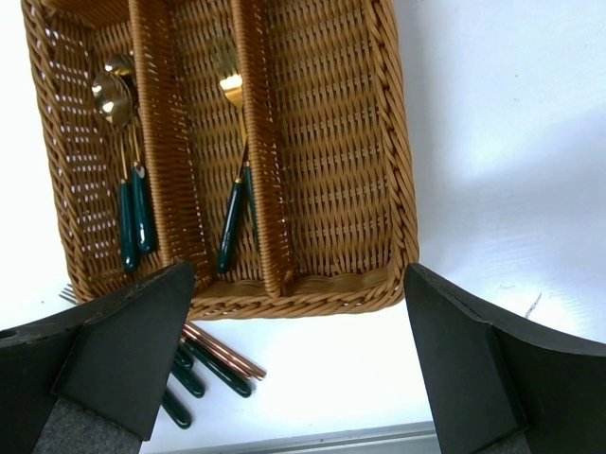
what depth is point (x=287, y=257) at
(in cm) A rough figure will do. About 30 centimeters.
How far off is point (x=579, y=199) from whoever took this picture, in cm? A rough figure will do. About 26 centimeters.
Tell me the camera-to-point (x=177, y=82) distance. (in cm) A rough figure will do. About 32 centimeters.
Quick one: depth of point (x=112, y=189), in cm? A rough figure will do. About 36 centimeters.
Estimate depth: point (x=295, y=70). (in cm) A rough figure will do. About 30 centimeters.
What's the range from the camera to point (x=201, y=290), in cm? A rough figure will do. About 31 centimeters.
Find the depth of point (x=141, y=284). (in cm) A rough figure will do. About 11 centimeters.
